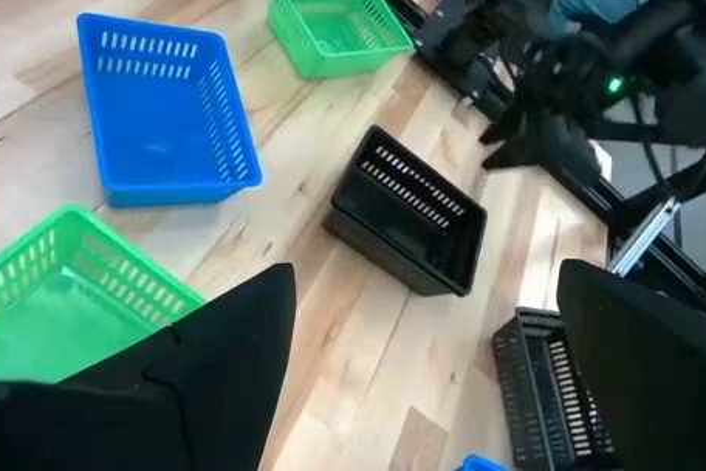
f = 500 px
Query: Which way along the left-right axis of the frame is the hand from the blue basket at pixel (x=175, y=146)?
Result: right
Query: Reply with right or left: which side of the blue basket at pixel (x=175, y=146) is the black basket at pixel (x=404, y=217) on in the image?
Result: right
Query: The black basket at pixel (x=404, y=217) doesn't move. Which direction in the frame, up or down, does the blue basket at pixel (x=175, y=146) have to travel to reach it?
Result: down
